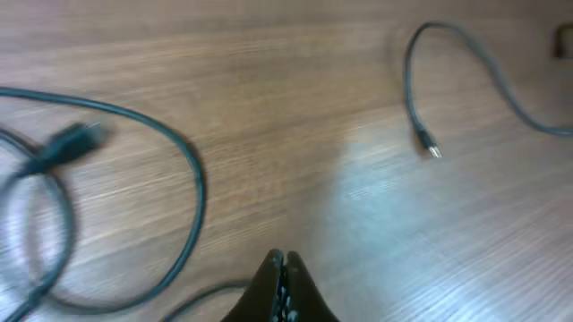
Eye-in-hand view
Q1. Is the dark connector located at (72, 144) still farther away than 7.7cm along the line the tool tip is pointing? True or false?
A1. true

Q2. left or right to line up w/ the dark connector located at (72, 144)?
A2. To bring the tool in line with the dark connector located at (72, 144), nudge it left.

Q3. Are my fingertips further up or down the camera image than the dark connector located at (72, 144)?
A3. In the camera image, the fingertips appear further down.

